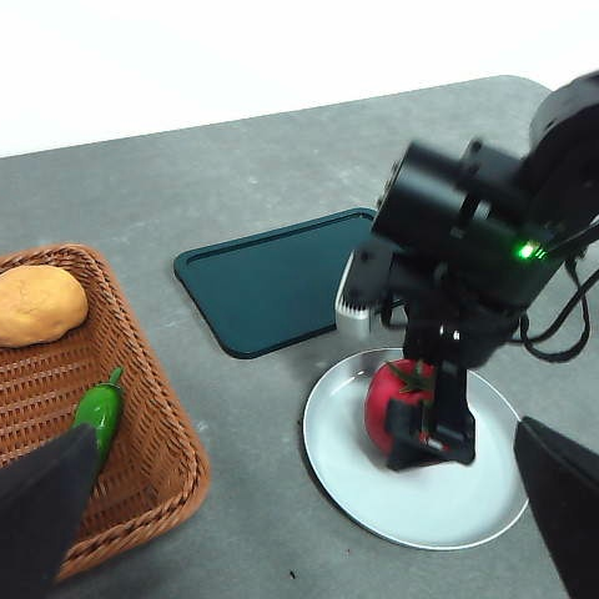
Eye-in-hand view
For a vector drawn from the green pepper at 97,411 to the tomato at 401,379 in image coordinates, does its horizontal component point right or left? -> Right.
If this image were spun half a turn, would the gripper appear right of the tomato at 401,379? -> Yes.
Want the green pepper at 97,411 closer to the image centre? Push it from which side, left or right? -> Left.
